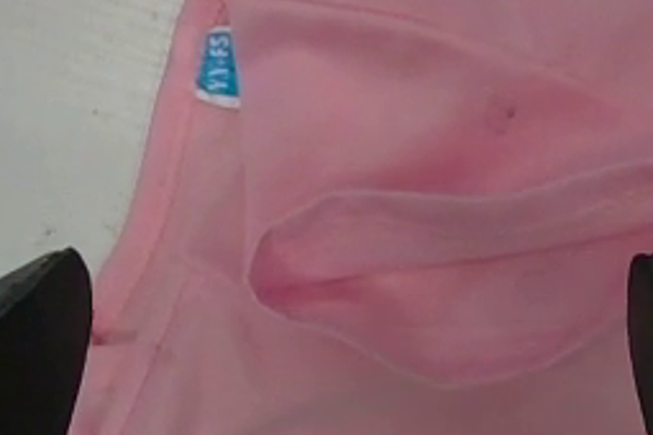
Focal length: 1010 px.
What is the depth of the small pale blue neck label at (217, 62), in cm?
31.4
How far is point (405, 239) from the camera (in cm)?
30.5
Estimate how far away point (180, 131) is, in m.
0.32
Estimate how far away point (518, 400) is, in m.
0.31
